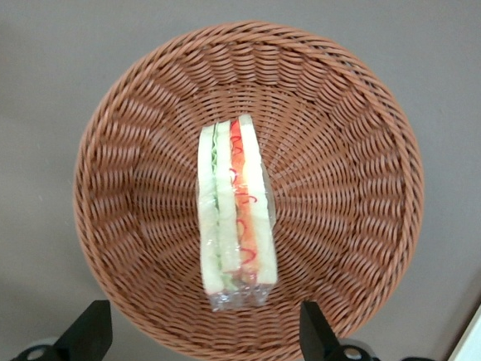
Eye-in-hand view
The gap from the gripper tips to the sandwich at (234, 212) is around 7.0 cm.
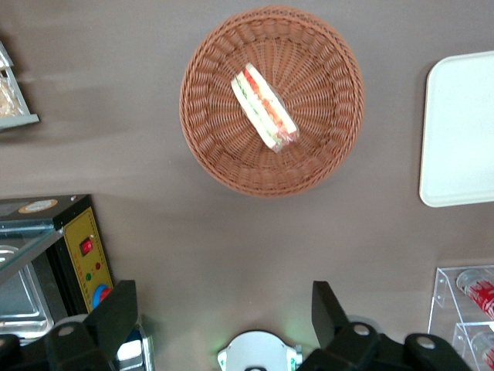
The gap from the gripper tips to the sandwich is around 32.2 cm.
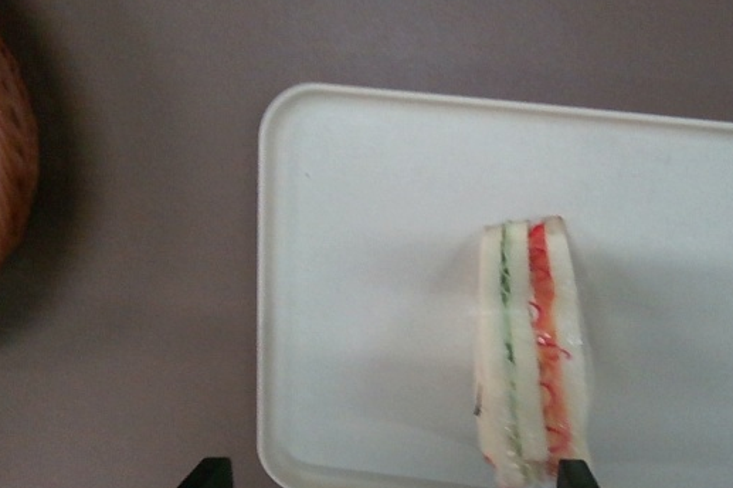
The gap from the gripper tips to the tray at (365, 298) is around 19.1 cm.
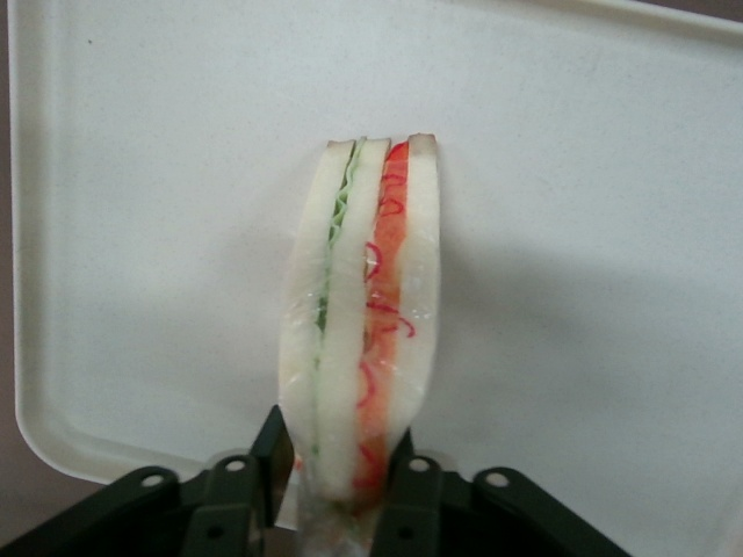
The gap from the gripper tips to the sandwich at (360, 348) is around 5.0 cm.
